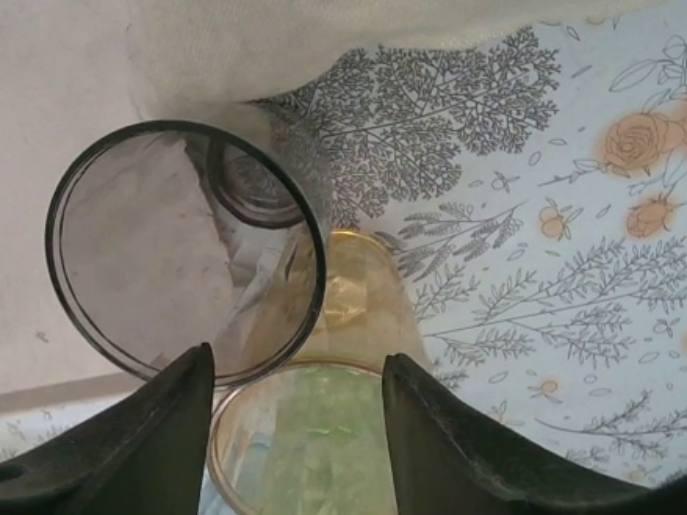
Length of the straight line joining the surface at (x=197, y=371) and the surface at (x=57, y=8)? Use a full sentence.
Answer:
The surface at (x=57, y=8) lies at a distance from the surface at (x=197, y=371) of about 9 inches.
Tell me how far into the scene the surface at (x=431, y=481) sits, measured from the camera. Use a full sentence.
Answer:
The range from the camera to the surface at (x=431, y=481) is 4 inches.
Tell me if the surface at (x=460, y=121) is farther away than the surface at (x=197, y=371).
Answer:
Yep
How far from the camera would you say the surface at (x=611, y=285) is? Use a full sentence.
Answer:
The picture puts the surface at (x=611, y=285) at a depth of 13 inches.
